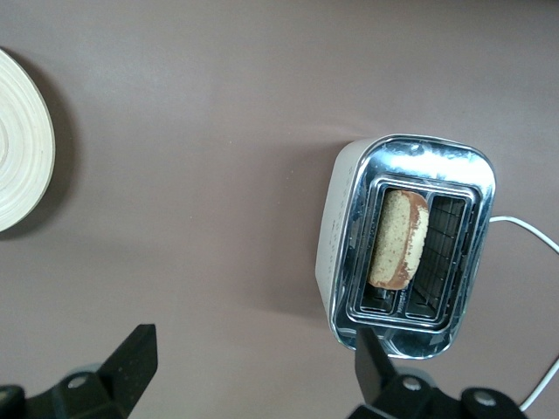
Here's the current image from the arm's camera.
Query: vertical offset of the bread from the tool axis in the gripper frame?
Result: The tool-frame vertical offset from the gripper line to the bread comes out to 1.0 cm up.
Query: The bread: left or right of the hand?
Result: The bread lies to the gripper's right.
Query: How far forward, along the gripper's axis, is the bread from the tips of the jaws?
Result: Moving straight along its axis, the tool tip reaches the level of the bread after 17.3 cm.
